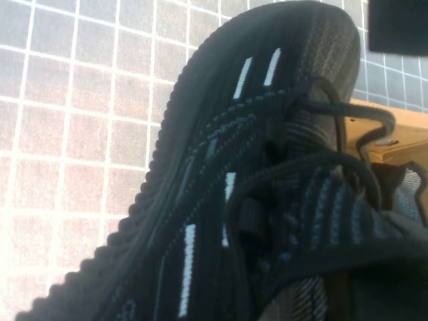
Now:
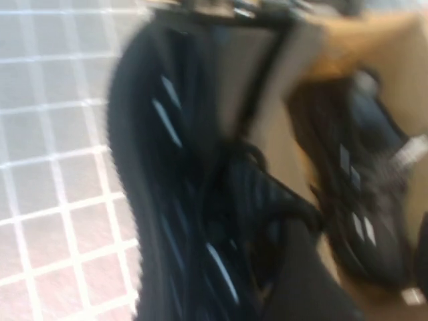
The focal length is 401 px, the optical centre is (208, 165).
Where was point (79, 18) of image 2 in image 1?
[165, 48]
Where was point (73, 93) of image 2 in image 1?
[140, 111]
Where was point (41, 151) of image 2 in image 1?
[96, 155]
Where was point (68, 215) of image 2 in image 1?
[101, 222]
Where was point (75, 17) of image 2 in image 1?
[162, 46]
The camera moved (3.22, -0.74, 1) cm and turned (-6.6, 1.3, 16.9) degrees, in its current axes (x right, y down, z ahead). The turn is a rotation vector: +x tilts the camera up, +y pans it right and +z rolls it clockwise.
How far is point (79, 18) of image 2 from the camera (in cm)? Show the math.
In image 1: (165, 48)
Lens distortion: small
With the camera's turn undone = (165, 48) rotated by (6.6, -1.3, -16.9) degrees = (113, 16)
Parallax in x = 113 − 79 = 34 px
Pixels from centre = 113 − 208 = -95 px
Depth = (focal length × move right − pixels from centre × move ahead) / parallax = (401 × 3.22 − (-95) × 1) / 34 = (1291.22 − (-95)) / 34 = 1386.22 / 34 = 40.8 cm
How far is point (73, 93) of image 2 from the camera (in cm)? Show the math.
In image 1: (140, 111)
Lens distortion: small
With the camera's turn undone = (140, 111) rotated by (6.6, -1.3, -16.9) degrees = (109, 88)
Parallax in x = 109 − 73 = 36 px
Pixels from centre = 109 − 208 = -99 px
Depth = (focal length × move right − pixels from centre × move ahead) / parallax = (401 × 3.22 − (-99) × 1) / 36 = (1291.22 − (-99)) / 36 = 1390.22 / 36 = 38.6 cm
